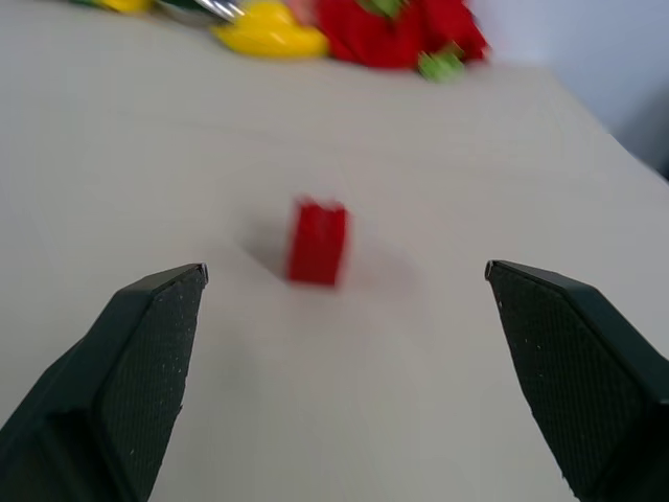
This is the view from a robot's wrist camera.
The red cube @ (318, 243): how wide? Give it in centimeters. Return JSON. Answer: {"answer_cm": 3}
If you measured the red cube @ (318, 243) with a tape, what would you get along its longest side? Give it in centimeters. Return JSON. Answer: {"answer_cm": 4}
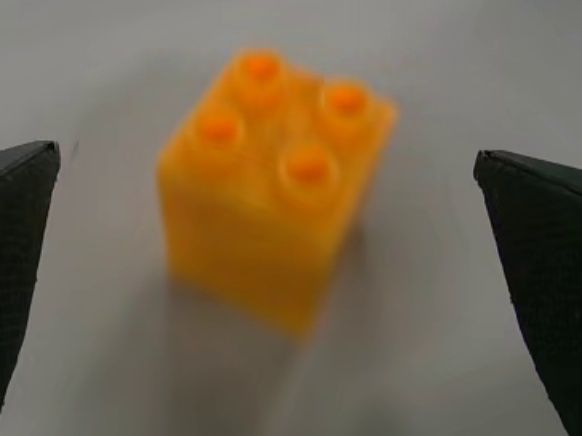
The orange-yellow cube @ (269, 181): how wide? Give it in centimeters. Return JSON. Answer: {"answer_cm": 4}
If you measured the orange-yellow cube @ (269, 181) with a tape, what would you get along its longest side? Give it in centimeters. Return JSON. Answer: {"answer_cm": 5}
